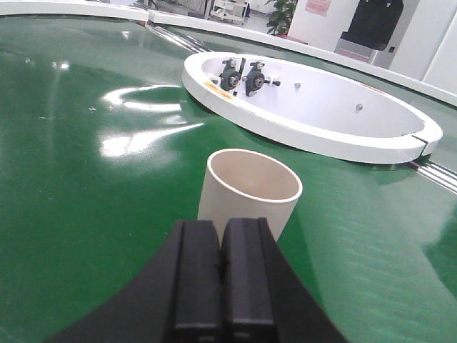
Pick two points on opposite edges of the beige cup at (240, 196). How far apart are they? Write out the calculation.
True span ~ 7.2 cm
Opposite edges: (202, 189), (293, 206)
Span in pixels = sqrt((293 - 202)**2 + (206 - 189)**2) = 93 px
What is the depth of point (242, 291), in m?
0.084
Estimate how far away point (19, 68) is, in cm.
62.3
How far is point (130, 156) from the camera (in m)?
0.454
